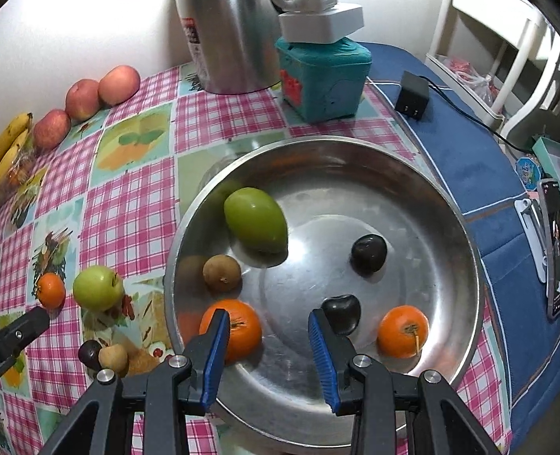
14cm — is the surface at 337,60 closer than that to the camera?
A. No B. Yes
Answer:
A. No
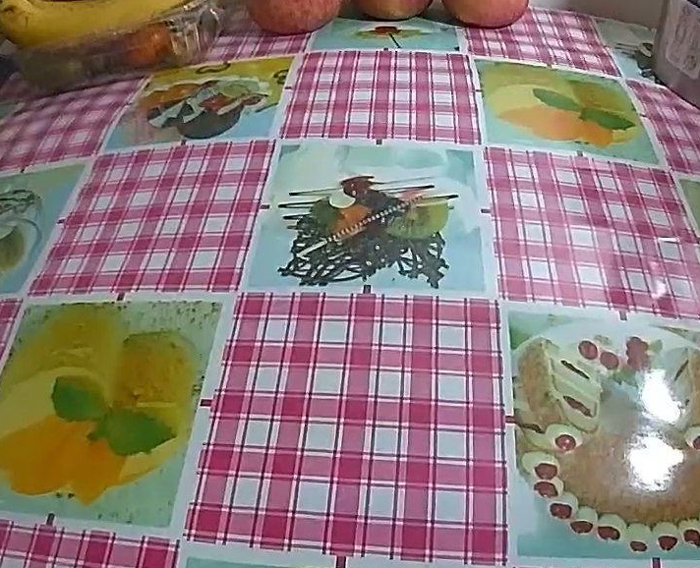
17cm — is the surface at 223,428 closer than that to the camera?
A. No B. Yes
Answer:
A. No
